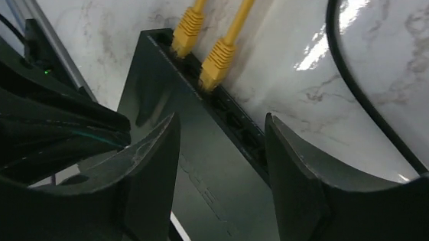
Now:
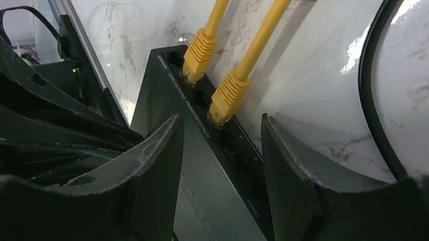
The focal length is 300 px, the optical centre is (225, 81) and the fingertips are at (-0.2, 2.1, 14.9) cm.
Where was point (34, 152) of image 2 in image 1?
[25, 133]
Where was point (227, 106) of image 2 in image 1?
[217, 70]
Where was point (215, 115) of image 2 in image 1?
[205, 82]
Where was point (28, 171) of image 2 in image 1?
[19, 152]
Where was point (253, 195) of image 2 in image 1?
[245, 143]
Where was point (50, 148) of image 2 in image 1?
[41, 124]
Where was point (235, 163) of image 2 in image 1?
[227, 120]
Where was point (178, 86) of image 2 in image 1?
[169, 60]
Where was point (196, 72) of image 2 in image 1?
[185, 45]
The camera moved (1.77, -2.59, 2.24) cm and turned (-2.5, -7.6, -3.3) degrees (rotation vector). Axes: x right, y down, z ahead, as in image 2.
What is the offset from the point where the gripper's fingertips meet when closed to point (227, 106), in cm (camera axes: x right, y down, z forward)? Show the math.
Same point in image 1: (217, 70)
Lens distortion: small
With the camera's turn undone = (217, 70) rotated by (2.5, 7.6, 3.3) degrees = (258, 57)
Disparity in y = 57 - 106 = -49 px
Pixels from centre = 57 - 81 = -24 px
Depth = (focal length * move down - pixels from centre * move ahead) / disparity = (300 * (-2.59) - (-24) * 2.24) / (-49) = (-777 - (-53.76)) / (-49) = -723.24 / (-49) = 14.8 cm
Right of the camera = (x - centre x) * depth / focal length = (227 - 225) * 14.8 / 300 = 0.1 cm
Down from the camera = (y - centre y) * depth / focal length = (106 - 81) * 14.8 / 300 = 1.2 cm
Offset = (right, down, depth) - fingertips = (0.1, 1.2, 14.8) - (-0.2, 2.1, 14.9) = (0.3, -0.9, -0.1) cm
Would closing now pinch that exact spot? maybe
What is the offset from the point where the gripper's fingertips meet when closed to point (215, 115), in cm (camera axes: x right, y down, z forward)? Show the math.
Same point in image 1: (205, 82)
Lens distortion: small
With the camera's turn undone = (205, 82) rotated by (2.5, 7.6, 3.3) degrees = (245, 69)
Disparity in y = 69 - 115 = -46 px
Pixels from centre = 69 - 81 = -12 px
Depth = (focal length * move down - pixels from centre * move ahead) / disparity = (300 * (-2.59) - (-12) * 2.24) / (-46) = (-777 - (-26.88)) / (-46) = -750.12 / (-46) = 16.3 cm
Right of the camera = (x - centre x) * depth / focal length = (215 - 225) * 16.3 / 300 = -0.5 cm
Down from the camera = (y - centre y) * depth / focal length = (115 - 81) * 16.3 / 300 = 1.8 cm
Offset = (right, down, depth) - fingertips = (-0.5, 1.8, 16.3) - (-0.2, 2.1, 14.9) = (-0.3, -0.3, 1.4) cm
Would closing now pinch that exact spot? maybe
